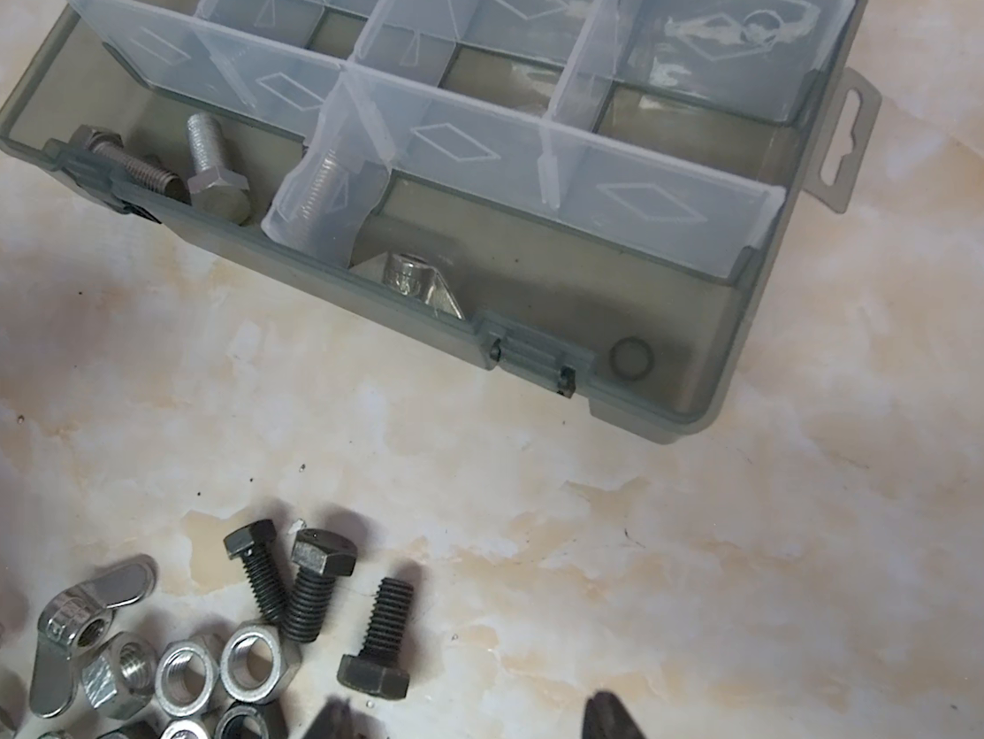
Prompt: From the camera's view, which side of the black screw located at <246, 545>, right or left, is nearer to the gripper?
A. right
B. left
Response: A.

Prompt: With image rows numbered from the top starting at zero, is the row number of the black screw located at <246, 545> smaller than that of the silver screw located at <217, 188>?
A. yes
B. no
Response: B.

